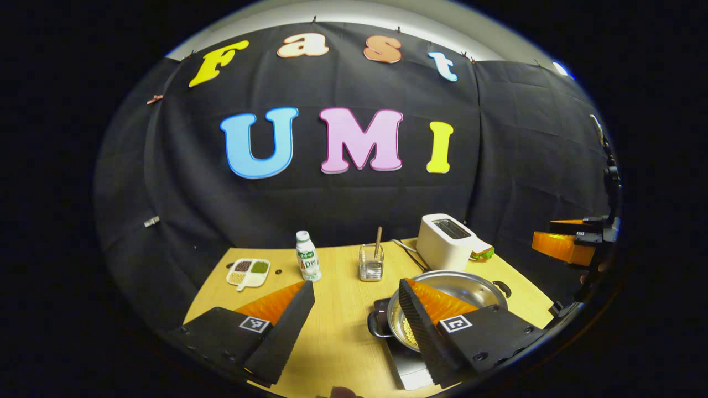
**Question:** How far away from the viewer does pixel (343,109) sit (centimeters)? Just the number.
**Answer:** 61.7

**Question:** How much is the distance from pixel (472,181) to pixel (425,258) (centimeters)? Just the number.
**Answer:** 66.4

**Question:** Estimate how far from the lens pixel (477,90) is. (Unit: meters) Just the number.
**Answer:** 0.687

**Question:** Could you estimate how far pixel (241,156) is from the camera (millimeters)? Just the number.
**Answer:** 580

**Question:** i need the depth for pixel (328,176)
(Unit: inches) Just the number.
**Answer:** 27.7

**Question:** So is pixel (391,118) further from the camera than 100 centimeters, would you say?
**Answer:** no

